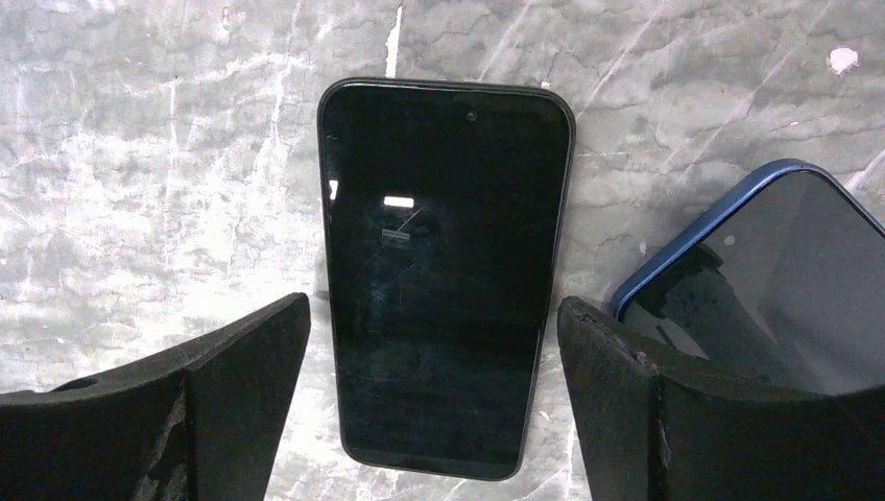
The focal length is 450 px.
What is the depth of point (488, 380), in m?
0.161
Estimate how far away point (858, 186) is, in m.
0.128
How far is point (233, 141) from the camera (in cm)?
14.0
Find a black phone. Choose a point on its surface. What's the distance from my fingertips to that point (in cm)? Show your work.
Where the fingertips would meet: pixel (433, 305), depth ≈ 14.9 cm
Black phone: pixel (447, 153), depth ≈ 12.9 cm
Ahead = object depth - fingertip depth = 12.9 - 14.9 = -2.0 cm
Right of the fingertips ≈ 0.5 cm
Down from the fingertips ≈ -4.6 cm
Total distance = sqrt(ahead^2 + right^2 + down^2) = sqrt((-2.0)^2 + 0.5^2 + (-4.6)^2) = 5.0 cm
